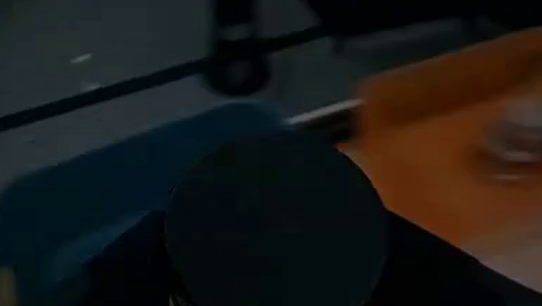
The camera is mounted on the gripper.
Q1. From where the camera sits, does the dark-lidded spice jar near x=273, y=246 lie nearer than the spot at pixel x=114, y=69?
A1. yes

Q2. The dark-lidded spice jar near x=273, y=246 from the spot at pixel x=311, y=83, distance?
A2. about 167.6 centimetres

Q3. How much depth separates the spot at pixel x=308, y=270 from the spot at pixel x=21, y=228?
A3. about 20.2 centimetres

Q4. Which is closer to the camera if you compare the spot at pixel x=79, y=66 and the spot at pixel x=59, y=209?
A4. the spot at pixel x=59, y=209

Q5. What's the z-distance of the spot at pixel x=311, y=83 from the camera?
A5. about 173.0 centimetres

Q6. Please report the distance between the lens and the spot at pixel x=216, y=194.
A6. about 8.8 centimetres

